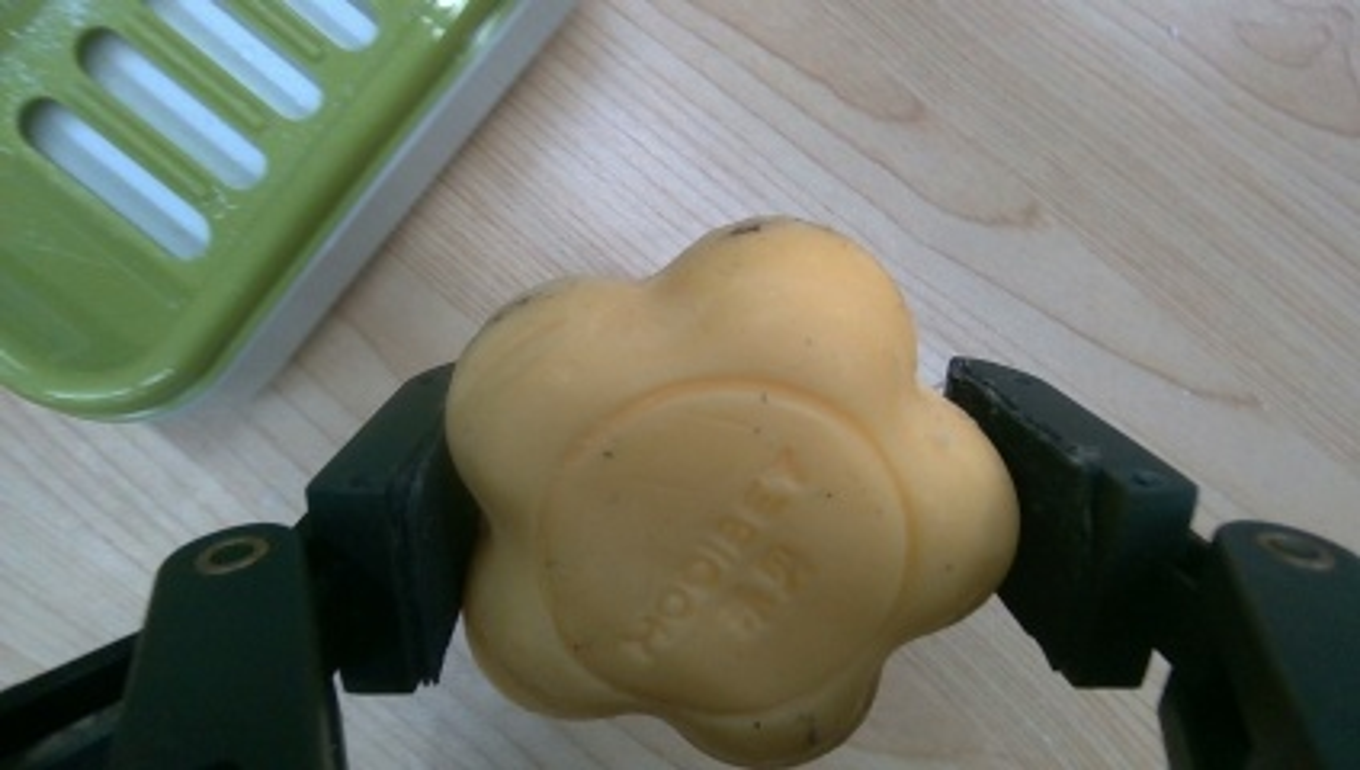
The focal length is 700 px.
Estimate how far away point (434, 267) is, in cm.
14.4
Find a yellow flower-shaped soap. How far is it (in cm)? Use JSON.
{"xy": [748, 498], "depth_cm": 6.3}
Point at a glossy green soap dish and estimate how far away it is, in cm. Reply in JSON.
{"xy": [232, 133], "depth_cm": 13.1}
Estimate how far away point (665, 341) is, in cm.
6.4
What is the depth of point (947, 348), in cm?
14.5
